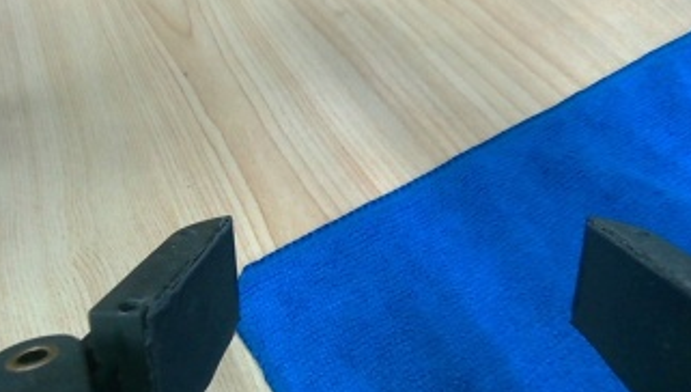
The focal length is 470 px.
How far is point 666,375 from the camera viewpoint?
0.232 ft

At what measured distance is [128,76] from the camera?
8.87 inches

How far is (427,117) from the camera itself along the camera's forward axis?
195 millimetres

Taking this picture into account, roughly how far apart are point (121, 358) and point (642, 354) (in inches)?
3.25

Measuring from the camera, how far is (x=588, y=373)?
131 millimetres

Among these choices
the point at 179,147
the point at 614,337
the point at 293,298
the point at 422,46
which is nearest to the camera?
the point at 614,337

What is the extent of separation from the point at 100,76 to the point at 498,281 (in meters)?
0.20

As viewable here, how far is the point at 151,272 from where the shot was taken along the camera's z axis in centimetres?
7.5

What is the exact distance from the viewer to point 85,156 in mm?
200

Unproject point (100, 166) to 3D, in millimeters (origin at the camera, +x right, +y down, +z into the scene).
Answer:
(-100, -12, 196)

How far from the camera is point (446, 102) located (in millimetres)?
199

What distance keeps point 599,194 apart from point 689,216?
1.18 inches

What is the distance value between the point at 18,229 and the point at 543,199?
19.7 centimetres

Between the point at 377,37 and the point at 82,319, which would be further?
the point at 377,37

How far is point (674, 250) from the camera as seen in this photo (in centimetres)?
7.8

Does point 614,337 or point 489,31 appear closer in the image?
point 614,337

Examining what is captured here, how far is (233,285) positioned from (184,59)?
0.17m

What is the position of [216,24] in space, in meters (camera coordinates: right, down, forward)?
(-0.065, -0.086, 0.242)

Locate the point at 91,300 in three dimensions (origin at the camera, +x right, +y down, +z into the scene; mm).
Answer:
(-87, 36, 162)

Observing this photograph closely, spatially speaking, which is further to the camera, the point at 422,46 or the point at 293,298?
the point at 422,46

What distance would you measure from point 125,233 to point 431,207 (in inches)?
4.47

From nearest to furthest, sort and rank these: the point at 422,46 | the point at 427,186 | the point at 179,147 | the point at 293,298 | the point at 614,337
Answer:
the point at 614,337
the point at 293,298
the point at 427,186
the point at 179,147
the point at 422,46

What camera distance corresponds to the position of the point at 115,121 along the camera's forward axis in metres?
0.21
